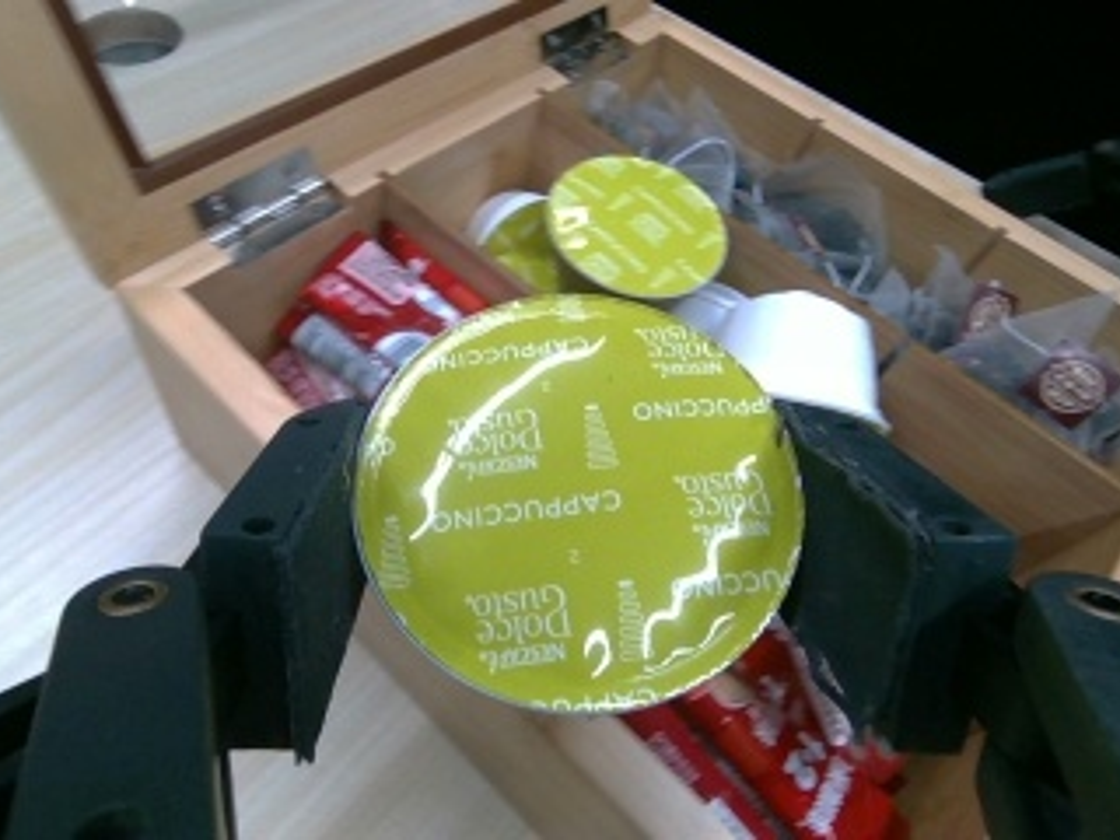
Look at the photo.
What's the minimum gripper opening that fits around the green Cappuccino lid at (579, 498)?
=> Around 2.0 inches
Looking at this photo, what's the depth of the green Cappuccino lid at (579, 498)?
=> Around 3.4 inches
